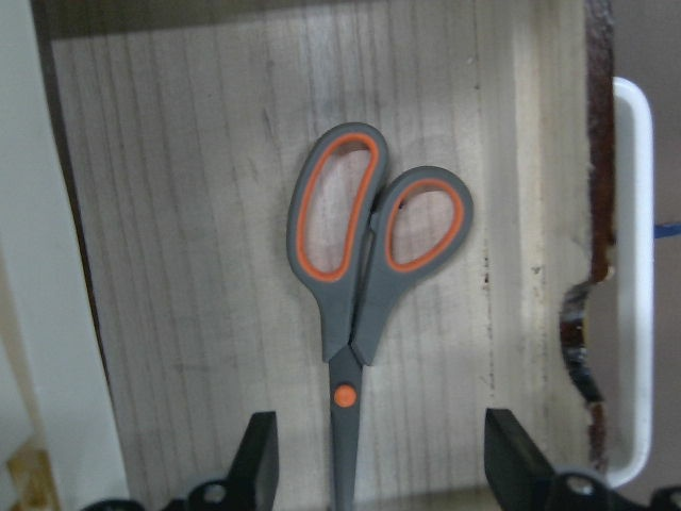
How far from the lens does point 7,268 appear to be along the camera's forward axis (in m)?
0.100

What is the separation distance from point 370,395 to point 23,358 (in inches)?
6.28

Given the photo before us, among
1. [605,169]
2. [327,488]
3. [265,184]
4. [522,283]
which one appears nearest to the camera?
[605,169]

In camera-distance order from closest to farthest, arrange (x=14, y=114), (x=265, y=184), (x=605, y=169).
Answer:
(x=14, y=114) < (x=605, y=169) < (x=265, y=184)

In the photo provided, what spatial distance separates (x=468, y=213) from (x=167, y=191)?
13.2cm

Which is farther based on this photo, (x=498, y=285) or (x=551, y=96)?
(x=498, y=285)

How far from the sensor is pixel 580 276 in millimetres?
164

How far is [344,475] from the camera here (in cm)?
23.6

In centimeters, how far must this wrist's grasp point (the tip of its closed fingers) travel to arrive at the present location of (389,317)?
7.5

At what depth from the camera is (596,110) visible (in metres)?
0.149

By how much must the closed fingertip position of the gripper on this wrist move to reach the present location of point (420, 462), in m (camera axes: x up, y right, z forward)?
(-0.043, 0.026, 0.079)

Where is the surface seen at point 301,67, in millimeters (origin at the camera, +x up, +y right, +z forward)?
(79, -17, 208)

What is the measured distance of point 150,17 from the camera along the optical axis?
0.202 meters

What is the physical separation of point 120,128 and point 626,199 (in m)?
0.206

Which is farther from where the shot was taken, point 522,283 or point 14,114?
point 522,283

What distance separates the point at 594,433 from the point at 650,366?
51 mm

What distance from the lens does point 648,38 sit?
1.039ft

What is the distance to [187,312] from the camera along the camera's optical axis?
0.729 ft

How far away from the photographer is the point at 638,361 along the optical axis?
0.655 ft

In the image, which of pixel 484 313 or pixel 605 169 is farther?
pixel 484 313

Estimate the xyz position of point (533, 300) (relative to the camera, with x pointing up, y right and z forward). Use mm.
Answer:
(-17, 74, 191)

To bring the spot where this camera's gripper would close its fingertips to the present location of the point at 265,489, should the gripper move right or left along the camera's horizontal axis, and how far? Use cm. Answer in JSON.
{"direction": "left", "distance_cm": 3.3}

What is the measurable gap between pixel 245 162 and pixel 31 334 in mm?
125

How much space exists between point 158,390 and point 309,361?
0.231 ft

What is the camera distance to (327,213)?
0.718 feet

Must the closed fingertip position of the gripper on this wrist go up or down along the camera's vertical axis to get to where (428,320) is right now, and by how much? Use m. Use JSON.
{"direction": "up", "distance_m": 0.027}

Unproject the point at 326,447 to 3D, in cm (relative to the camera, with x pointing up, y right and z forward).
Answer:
(-9.1, -0.8, 23.6)
